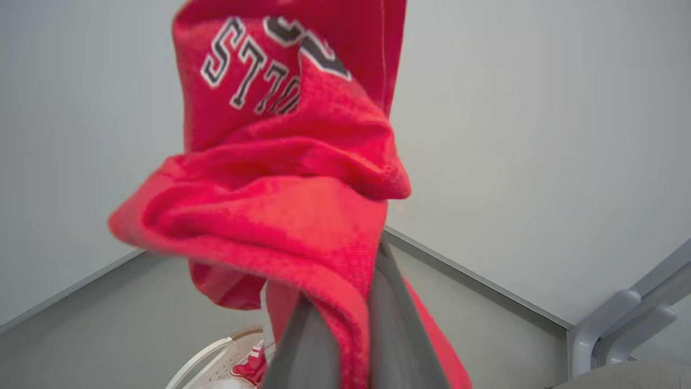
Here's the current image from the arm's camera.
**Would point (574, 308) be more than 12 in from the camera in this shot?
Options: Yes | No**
Yes

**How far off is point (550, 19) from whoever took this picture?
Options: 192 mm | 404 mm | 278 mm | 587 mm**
404 mm

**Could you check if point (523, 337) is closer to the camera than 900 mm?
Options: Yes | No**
Yes

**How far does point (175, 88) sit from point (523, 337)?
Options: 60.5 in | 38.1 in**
38.1 in

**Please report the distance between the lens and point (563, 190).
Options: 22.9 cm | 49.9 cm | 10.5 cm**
49.9 cm

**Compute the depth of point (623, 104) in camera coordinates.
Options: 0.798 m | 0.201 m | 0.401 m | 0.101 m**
0.401 m

